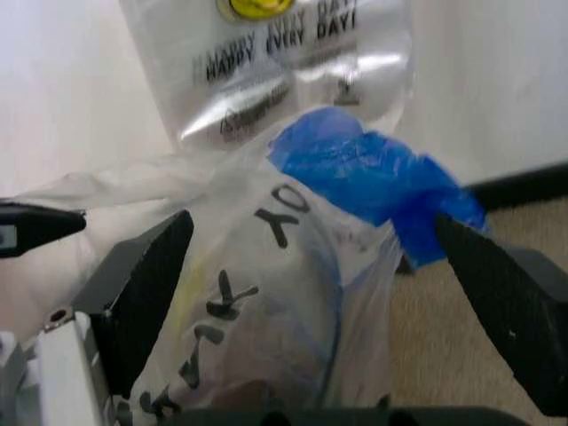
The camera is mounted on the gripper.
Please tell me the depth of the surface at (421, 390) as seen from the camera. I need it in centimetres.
approx. 36.4 centimetres

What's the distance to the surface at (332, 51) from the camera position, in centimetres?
approx. 35.6 centimetres

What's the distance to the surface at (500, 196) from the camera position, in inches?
approx. 18.6 inches

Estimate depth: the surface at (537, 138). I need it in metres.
approx. 0.429 metres

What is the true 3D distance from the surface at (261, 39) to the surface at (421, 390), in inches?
approx. 15.9 inches

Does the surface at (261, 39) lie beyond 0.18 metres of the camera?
yes

